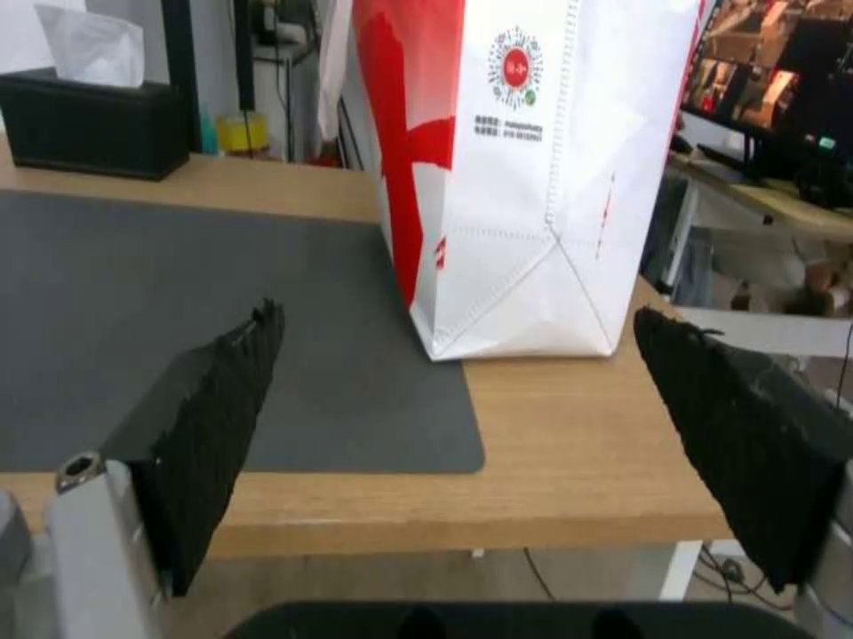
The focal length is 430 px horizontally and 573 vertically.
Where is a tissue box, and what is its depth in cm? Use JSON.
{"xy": [67, 125], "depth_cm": 61.9}
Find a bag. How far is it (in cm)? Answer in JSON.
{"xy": [522, 122], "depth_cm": 35.8}
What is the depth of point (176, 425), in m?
0.08
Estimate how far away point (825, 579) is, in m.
0.07
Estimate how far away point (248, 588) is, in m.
1.04
